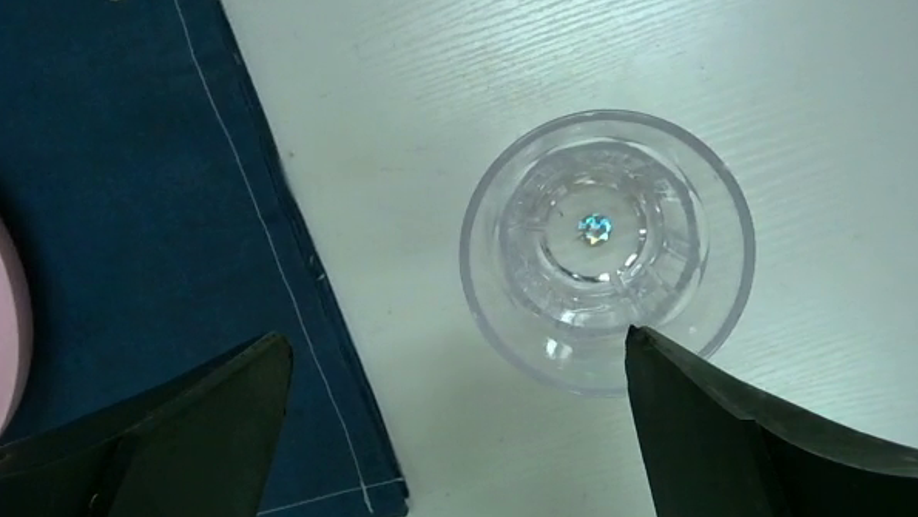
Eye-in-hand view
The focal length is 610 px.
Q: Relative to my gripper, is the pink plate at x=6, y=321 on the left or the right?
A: left
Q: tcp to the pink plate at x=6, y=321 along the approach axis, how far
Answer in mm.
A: 92
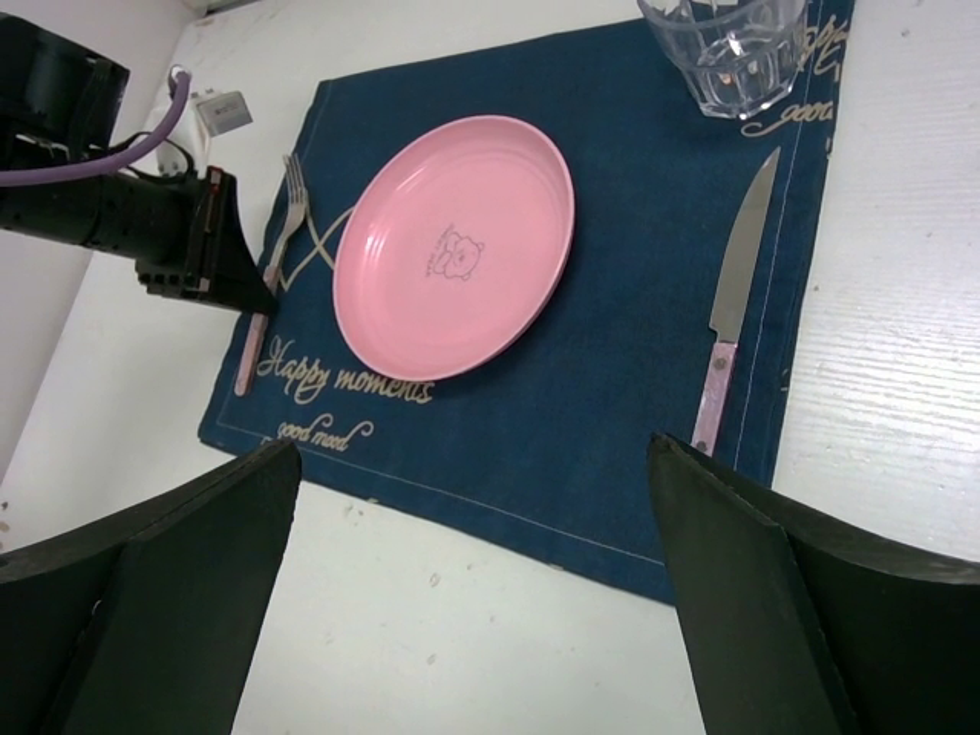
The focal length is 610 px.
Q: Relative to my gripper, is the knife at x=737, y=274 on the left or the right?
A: right
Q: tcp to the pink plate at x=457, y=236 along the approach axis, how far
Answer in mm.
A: 279
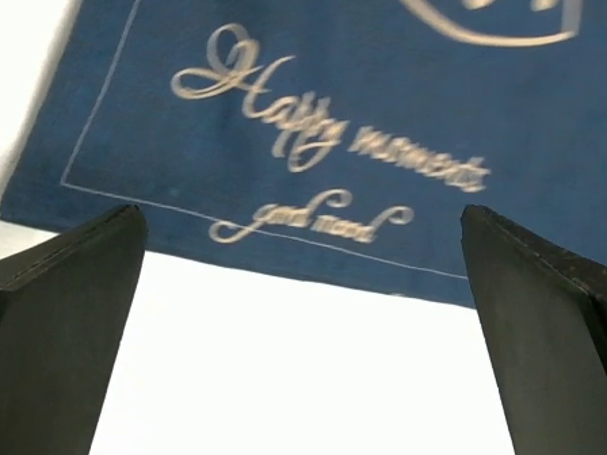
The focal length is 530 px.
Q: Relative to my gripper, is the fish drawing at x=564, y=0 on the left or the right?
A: right
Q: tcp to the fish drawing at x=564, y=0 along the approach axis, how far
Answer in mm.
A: 192
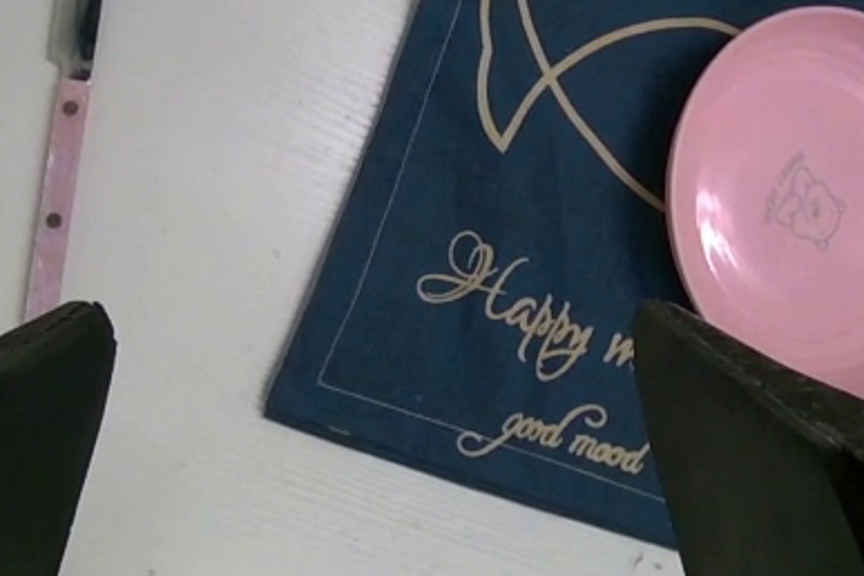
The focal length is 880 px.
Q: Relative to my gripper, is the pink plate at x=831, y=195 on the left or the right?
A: right
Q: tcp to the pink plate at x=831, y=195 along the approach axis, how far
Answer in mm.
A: 213
